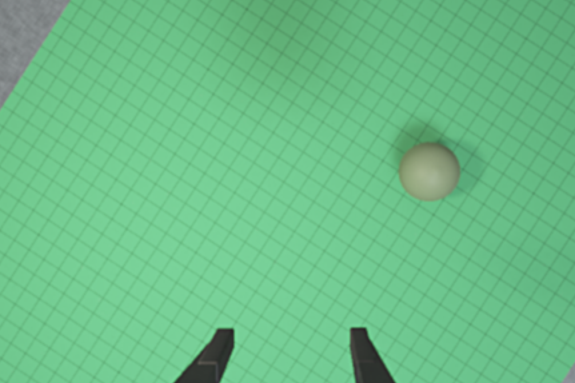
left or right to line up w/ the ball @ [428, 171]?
right
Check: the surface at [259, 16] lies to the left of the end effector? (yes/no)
yes
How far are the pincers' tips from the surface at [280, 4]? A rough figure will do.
39 cm
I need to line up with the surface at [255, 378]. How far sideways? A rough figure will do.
6 cm to the left
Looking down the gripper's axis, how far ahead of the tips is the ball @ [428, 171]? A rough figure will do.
19 cm
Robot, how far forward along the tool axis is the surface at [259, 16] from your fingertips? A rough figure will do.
29 cm
